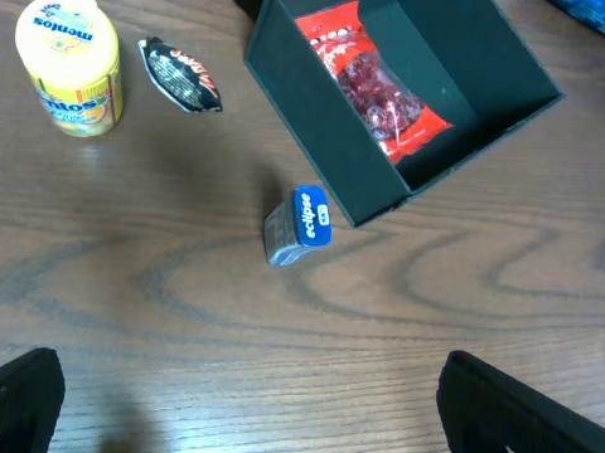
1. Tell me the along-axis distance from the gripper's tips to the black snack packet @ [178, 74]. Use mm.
278 mm.
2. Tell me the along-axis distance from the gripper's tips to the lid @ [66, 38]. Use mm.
184 mm.
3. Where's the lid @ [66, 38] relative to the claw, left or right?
Left.
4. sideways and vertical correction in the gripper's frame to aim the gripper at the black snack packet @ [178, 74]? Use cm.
Left: 6 cm, up: 4 cm.
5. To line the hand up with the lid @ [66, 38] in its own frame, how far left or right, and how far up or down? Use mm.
Left: 103 mm, up: 67 mm.
